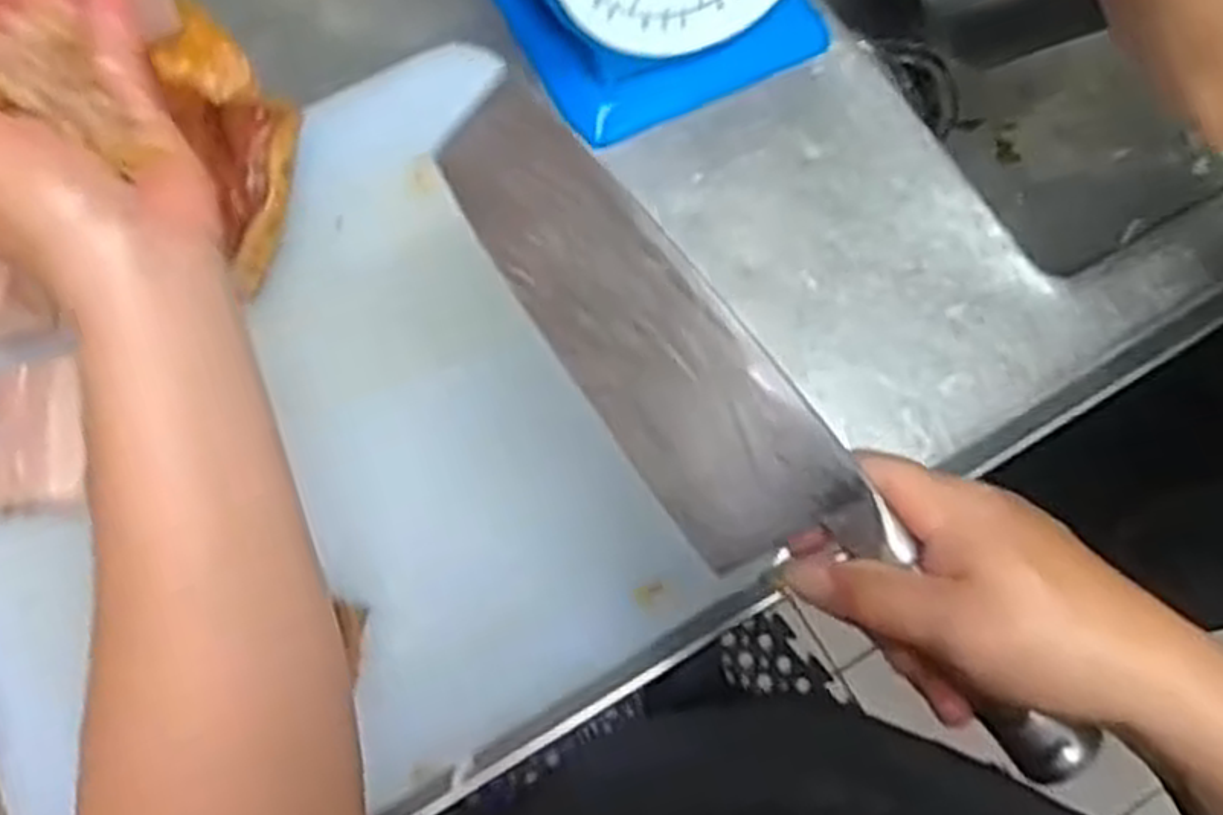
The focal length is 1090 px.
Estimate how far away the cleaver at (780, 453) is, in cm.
43.8
